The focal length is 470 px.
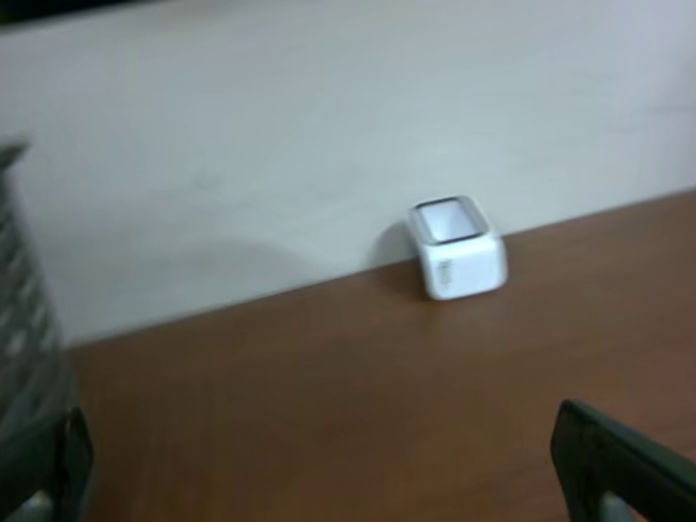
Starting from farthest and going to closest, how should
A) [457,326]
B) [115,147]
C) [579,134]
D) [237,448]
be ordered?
[579,134] → [115,147] → [457,326] → [237,448]

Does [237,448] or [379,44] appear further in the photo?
[379,44]

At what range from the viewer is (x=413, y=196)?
2.177ft

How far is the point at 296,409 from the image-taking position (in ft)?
1.438

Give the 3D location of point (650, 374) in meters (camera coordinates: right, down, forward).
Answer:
(0.256, 0.097, 0.409)

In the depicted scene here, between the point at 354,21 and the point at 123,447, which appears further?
the point at 354,21

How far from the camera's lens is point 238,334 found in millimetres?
577

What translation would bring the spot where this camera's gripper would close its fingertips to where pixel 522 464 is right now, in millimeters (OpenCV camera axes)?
(133, 115, 252)

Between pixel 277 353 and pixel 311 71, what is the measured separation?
0.339m

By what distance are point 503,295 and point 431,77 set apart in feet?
0.947

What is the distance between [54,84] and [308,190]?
32.0cm

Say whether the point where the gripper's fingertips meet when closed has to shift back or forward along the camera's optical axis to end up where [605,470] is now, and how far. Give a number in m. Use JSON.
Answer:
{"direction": "back", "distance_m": 0.018}

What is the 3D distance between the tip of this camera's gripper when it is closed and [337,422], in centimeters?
33.8

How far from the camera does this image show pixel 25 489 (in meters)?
0.076

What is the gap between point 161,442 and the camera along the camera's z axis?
42.3 centimetres

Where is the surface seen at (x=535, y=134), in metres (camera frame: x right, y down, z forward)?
(0.261, -0.177, 0.668)

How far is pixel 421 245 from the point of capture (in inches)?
22.54

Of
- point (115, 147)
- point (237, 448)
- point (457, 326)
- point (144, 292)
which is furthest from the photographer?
point (144, 292)

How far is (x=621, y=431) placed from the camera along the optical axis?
3.11 inches

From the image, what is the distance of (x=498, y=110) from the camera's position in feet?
2.111

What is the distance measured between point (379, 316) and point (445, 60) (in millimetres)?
335

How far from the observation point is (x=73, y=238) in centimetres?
58.3

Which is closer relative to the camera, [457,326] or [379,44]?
[457,326]

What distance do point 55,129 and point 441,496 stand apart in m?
0.556

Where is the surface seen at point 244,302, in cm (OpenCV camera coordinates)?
(-14.5, 5.8, 65.2)

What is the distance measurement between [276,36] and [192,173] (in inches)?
7.61

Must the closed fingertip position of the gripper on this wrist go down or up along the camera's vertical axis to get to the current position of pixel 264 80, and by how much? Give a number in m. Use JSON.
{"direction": "up", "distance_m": 0.252}
